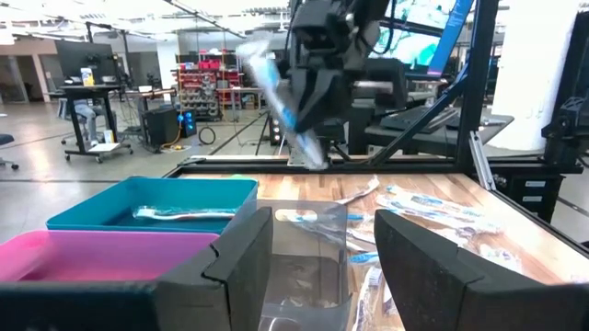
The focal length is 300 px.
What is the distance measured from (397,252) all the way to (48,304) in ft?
0.258

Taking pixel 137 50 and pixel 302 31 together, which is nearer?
pixel 302 31

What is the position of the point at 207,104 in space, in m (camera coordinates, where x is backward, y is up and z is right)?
(-4.427, 0.952, -1.332)

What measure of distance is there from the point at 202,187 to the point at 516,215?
55.5 cm

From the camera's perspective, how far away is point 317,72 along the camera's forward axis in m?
0.310

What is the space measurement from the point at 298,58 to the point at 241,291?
28.8 centimetres

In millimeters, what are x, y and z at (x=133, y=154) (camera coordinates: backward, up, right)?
(-3197, 144, -1761)

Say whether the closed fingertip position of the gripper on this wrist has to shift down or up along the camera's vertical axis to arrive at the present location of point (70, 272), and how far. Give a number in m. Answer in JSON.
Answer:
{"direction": "down", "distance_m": 0.109}

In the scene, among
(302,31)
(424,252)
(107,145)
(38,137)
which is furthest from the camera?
(38,137)

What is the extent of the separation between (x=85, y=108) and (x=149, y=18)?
1737 mm

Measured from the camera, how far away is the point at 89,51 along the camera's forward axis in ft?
11.326

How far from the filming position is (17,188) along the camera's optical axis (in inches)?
99.35

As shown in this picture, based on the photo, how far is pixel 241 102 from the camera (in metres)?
4.519

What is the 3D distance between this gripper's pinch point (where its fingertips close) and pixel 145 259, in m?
0.315

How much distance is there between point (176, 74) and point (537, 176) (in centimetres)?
455.1

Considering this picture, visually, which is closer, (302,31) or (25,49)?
(302,31)

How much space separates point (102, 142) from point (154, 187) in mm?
3580

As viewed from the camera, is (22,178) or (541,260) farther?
(22,178)

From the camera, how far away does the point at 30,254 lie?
0.355m

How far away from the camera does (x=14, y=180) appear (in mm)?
2663

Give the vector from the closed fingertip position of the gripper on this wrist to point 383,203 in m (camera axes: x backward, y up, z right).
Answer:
(-0.452, -0.048, 0.152)

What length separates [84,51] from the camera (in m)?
3.407

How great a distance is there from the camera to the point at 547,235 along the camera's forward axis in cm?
45.9

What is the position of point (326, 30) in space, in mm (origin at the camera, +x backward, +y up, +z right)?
(-292, 135, 29)

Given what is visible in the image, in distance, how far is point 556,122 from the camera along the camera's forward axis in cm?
71.0

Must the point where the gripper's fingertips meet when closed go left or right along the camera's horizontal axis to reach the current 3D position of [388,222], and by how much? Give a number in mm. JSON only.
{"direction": "right", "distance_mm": 19}

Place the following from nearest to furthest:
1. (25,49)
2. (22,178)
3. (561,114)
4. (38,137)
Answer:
(561,114)
(22,178)
(38,137)
(25,49)
